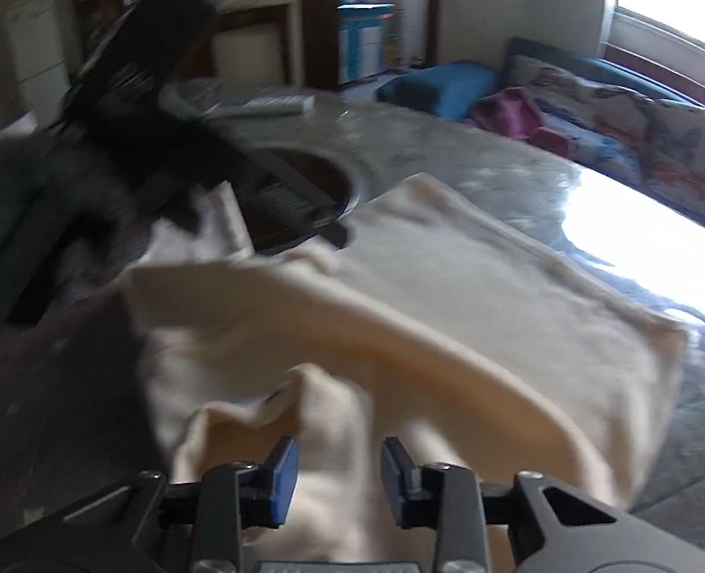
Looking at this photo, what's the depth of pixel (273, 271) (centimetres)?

roughly 18.9 cm

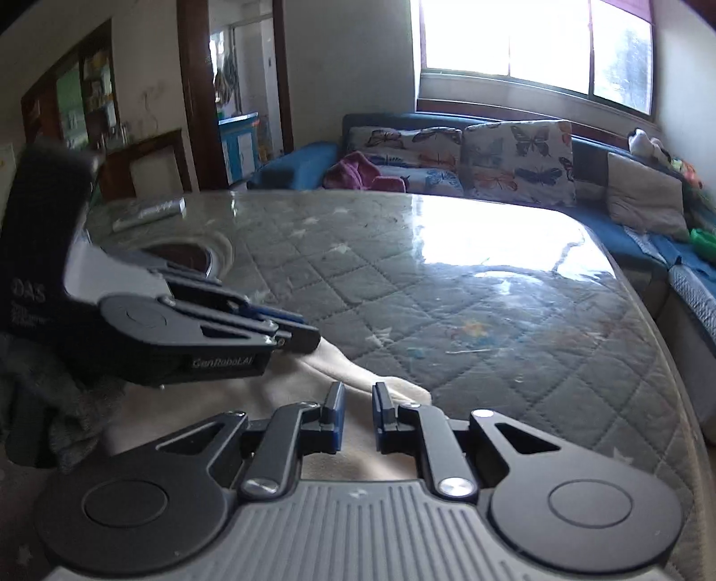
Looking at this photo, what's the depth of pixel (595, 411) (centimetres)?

roughly 18.8 cm

